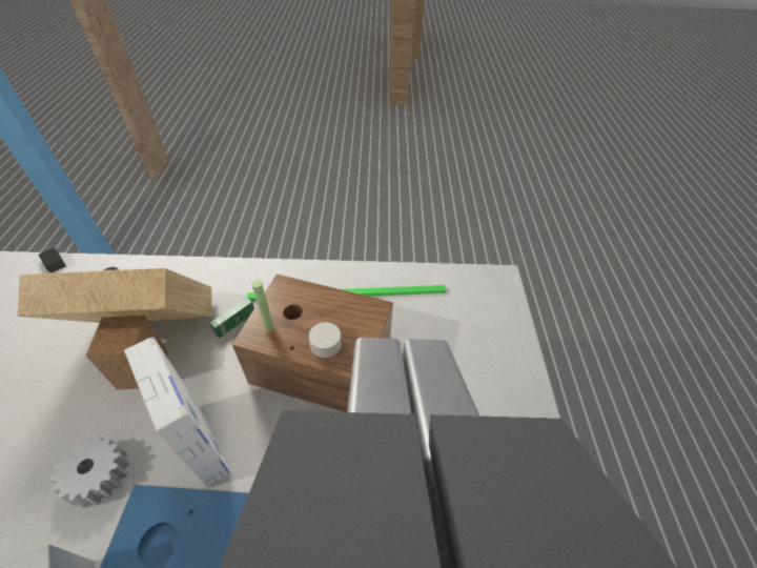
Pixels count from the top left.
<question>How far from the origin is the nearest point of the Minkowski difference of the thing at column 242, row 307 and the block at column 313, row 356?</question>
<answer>1.5 inches</answer>
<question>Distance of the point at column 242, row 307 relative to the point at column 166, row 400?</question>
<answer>8.0 inches</answer>
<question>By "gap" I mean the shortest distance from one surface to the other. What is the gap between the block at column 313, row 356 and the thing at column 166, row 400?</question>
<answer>2.1 inches</answer>
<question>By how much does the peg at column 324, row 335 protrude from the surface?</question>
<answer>0.6 inches</answer>
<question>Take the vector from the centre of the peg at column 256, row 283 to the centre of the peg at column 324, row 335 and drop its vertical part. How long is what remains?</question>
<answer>2.4 inches</answer>
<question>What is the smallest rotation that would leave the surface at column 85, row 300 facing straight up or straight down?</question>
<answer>34 degrees</answer>
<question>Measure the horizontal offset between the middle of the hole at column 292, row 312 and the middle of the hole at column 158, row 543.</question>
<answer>8.5 inches</answer>
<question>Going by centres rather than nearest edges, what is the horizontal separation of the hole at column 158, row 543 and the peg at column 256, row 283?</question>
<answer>7.4 inches</answer>
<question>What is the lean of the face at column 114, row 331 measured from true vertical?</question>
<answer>90 degrees</answer>
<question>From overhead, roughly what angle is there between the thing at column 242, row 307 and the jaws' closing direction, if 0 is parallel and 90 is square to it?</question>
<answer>49 degrees</answer>
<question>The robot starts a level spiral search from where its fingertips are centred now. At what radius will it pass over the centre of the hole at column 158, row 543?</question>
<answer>7.2 inches</answer>
